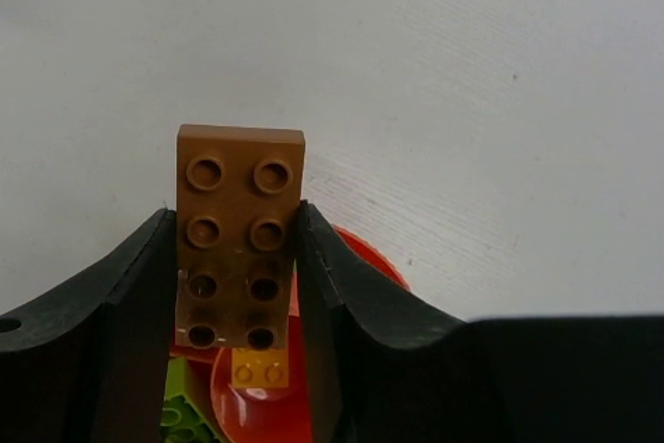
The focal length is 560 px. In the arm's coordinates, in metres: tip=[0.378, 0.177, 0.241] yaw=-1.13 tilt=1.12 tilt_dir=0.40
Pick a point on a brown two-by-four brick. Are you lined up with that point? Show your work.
Brown two-by-four brick: pixel (243, 163)
Going straight down, the gripper lands at: (238, 218)
Offset right in the picture ≈ 0.001 m
Offset up in the picture ≈ 0.012 m
Picture right, in the arm's axes = (cos(yaw), sin(yaw)) = (cos(-1.13), sin(-1.13)) = (0.427, -0.904)
Picture up, in the arm's axes = (-sin(yaw), cos(yaw)) = (0.904, 0.427)
Move = offset right · picture right + offset up · picture up = 0.001 · (0.427, -0.904) + 0.012 · (0.904, 0.427) = (0.011, 0.004) m
Target = tip + move = (0.378, 0.177) + (0.011, 0.004) = (0.389, 0.181) m
Length of the move = √(0.011² + 0.004²) = 0.012 m
Lined up (within 0.02 m)? 0.012 < 0.02, so yes
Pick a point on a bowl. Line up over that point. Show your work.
Bowl: pixel (275, 425)
Going straight down, the gripper lands at: (238, 218)
Offset right in the picture ≈ 0.021 m
Offset up in the picture ≈ -0.078 m
Picture right, in the arm's axes = (cos(yaw), sin(yaw)) = (cos(-1.13), sin(-1.13)) = (0.427, -0.904)
Picture up, in the arm's axes = (-sin(yaw), cos(yaw)) = (0.904, 0.427)
Move = offset right · picture right + offset up · picture up = 0.021 · (0.427, -0.904) + (-0.078) · (0.904, 0.427) = (-0.062, -0.052) m
Target = tip + move = (0.378, 0.177) + (-0.062, -0.052) = (0.316, 0.125) m
Length of the move = √((-0.062)² + (-0.052)²) = 0.081 m
Lined up already (within 0.02 m)? 0.081 ≥ 0.02, so no
